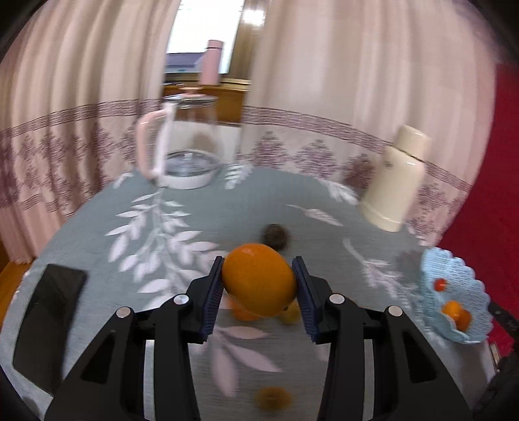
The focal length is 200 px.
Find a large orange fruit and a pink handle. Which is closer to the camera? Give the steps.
Large orange fruit: pixel (256, 275), depth ≈ 9.4 cm
Pink handle: pixel (141, 129), depth ≈ 27.8 cm
Compare the depths: 9.4 < 27.8
Answer: large orange fruit
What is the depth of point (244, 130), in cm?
51.4
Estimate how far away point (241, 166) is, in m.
0.525
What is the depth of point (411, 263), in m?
0.301
